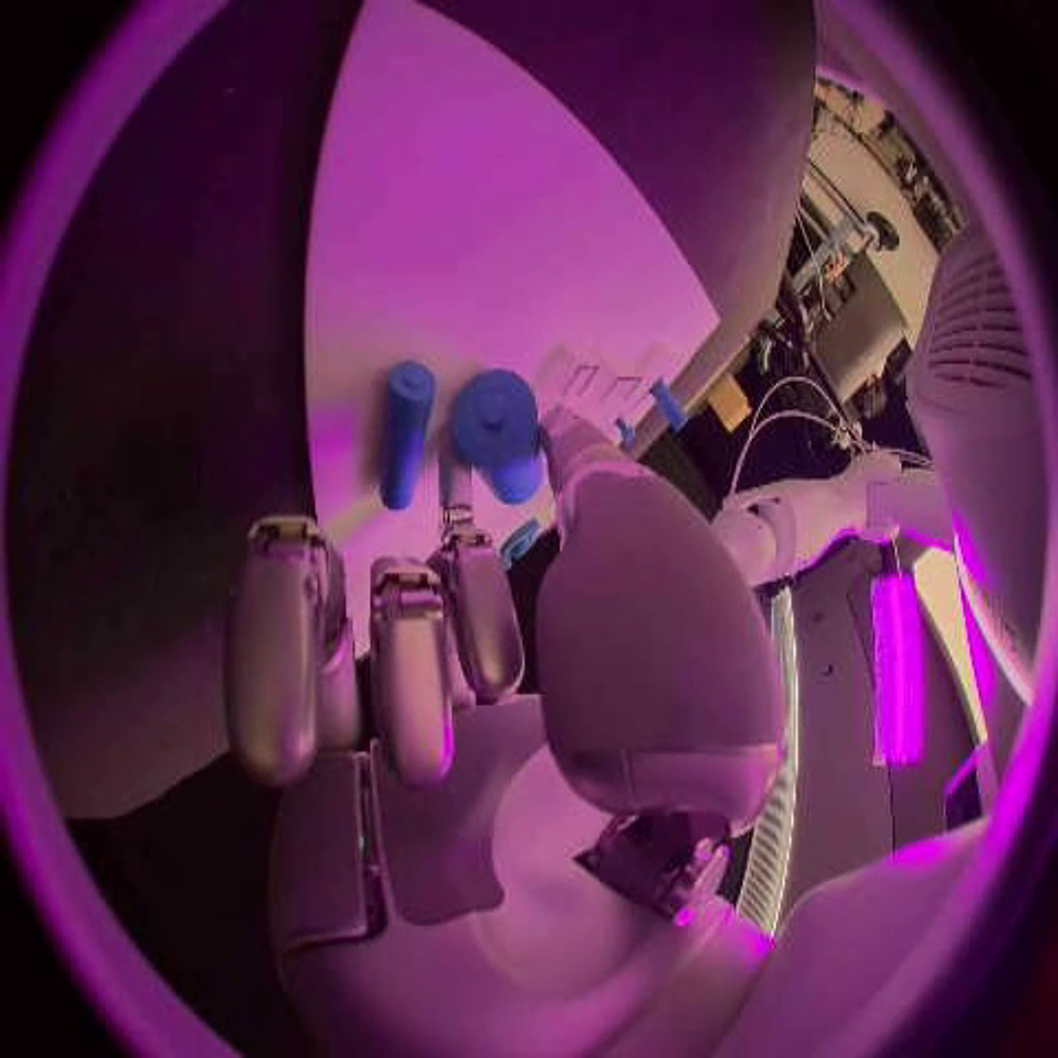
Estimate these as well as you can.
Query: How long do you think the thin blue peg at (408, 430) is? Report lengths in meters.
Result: 0.047 meters
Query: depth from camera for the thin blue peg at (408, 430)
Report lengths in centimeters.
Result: 8.2 centimeters
